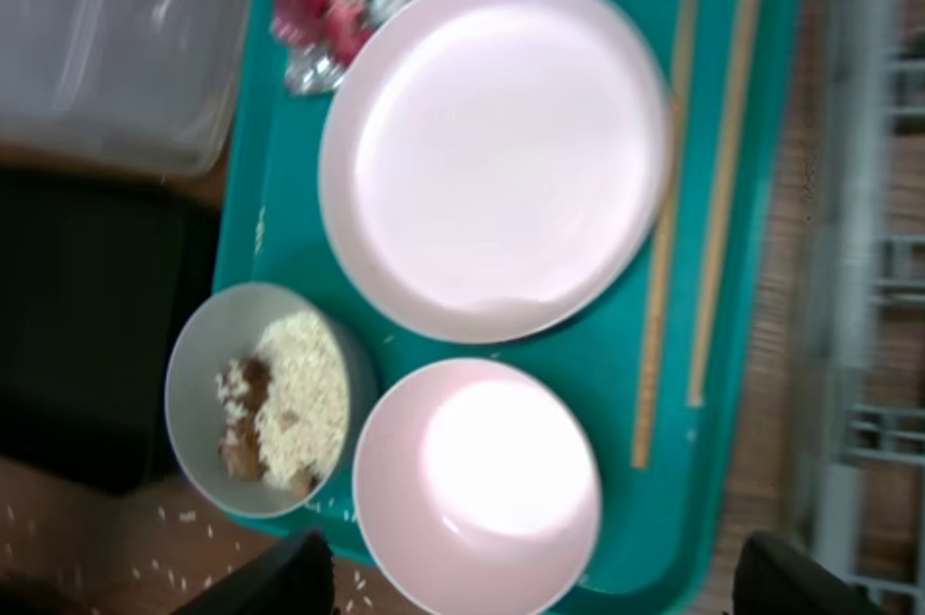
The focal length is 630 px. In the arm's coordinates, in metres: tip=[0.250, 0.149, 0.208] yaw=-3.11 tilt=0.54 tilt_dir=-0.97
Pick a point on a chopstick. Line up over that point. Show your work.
Chopstick: pixel (697, 383)
Going straight down, the gripper lands at: (670, 414)
Gap right in the image ≈ 0.012 m
Gap up in the image ≈ 0.016 m
Image right, in the arm's axes = (cos(yaw), sin(yaw)) = (cos(-3.11), sin(-3.11)) = (-1.000, -0.032)
Image up, in the arm's axes = (-sin(yaw), cos(yaw)) = (0.032, -1.000)
Move = gap right * image right + gap up * image up = 0.012 * (-1.000, -0.032) + 0.016 * (0.032, -1.000) = (-0.011, -0.016) m
Target = tip + move = (0.250, 0.149) + (-0.011, -0.016) = (0.239, 0.133) m
Distance to move = sqrt((-0.011)^2 + (-0.016)^2) = 0.019 m
Lined up already (within 0.02 m)? 0.019 < 0.02, so yes
